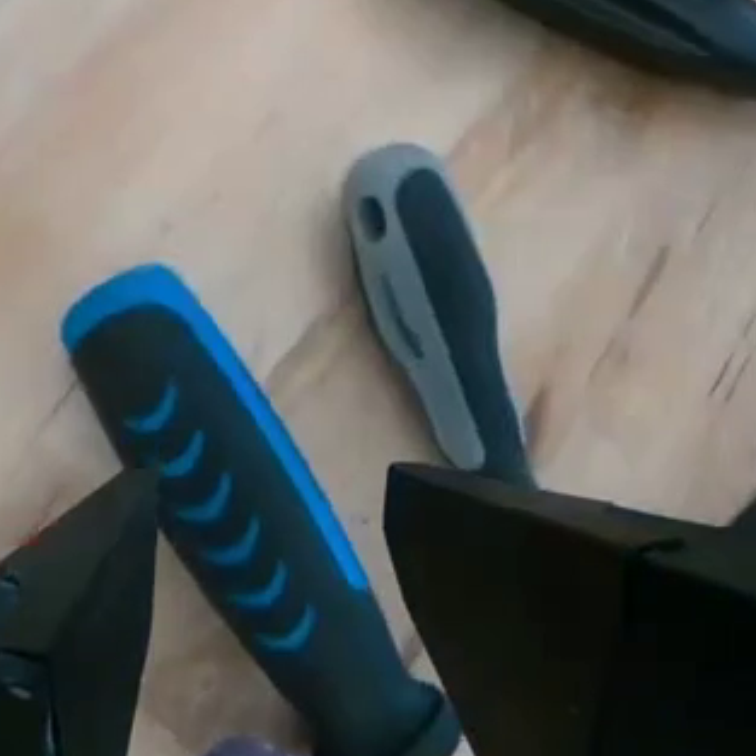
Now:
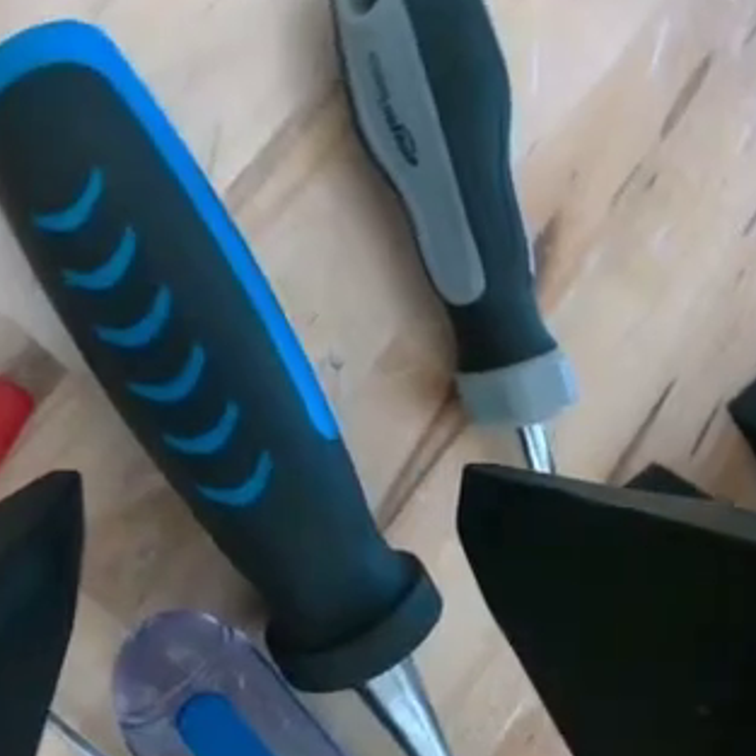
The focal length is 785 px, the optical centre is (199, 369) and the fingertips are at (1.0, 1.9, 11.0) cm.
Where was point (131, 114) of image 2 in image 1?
[197, 340]
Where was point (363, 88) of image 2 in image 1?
[377, 299]
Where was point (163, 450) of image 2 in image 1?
[226, 605]
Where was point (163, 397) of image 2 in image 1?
[227, 561]
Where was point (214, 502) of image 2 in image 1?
[270, 648]
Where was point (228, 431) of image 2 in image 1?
[278, 587]
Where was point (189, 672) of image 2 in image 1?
out of view
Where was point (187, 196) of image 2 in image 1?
[240, 400]
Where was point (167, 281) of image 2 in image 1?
[227, 468]
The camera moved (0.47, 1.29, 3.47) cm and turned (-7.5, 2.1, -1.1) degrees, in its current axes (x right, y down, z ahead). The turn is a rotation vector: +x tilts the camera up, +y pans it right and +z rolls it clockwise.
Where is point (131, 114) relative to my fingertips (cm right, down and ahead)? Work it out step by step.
Match in image 1: (197, 340)
Lens distortion: small
With the camera's turn undone = (197, 340) rotated by (7.5, -2.1, 1.1) degrees = (170, 236)
Parallax in y = 236 - 114 = 122 px
Pixels from centre = 236 - 369 = -133 px
Depth = (focal length × move down - pixels from centre × move ahead) / parallax = (785 × 1.29 - (-133) × 3.47) / 122 = (1012.65 - (-461.51)) / 122 = 1474.16 / 122 = 12.1 cm
Right of the camera = (x - centre x) × depth / focal length = (131 - 199) × 12.1 / 785 = -1.0 cm
Down from the camera = (y - centre y) × depth / focal length = (114 - 369) × 12.1 / 785 = -3.9 cm
From the fingertips = (right, down, depth) - fingertips = (-1.0, -3.9, 12.1) - (1.0, 1.9, 11.0) = (-2.0, -5.8, 1.1) cm
Would the fingertips close on that exact spot? no
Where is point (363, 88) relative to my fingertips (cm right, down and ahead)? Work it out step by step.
Match in image 1: (377, 299)
Lens distortion: small
With the camera's turn undone = (377, 299) rotated by (7.5, -2.1, 1.1) degrees = (353, 198)
Parallax in y = 198 - 88 = 110 px
Pixels from centre = 198 - 369 = -171 px
Depth = (focal length × move down - pixels from centre × move ahead) / parallax = (785 × 1.29 - (-171) × 3.47) / 110 = (1012.65 - (-593.37)) / 110 = 1606.02 / 110 = 14.6 cm
Right of the camera = (x - centre x) × depth / focal length = (363 - 199) × 14.6 / 785 = 3.1 cm
Down from the camera = (y - centre y) × depth / focal length = (88 - 369) × 14.6 / 785 = -5.2 cm
From the fingertips = (right, down, depth) - fingertips = (3.1, -5.2, 14.6) - (1.0, 1.9, 11.0) = (2.1, -7.1, 3.6) cm
Would the fingertips close on that exact spot? no
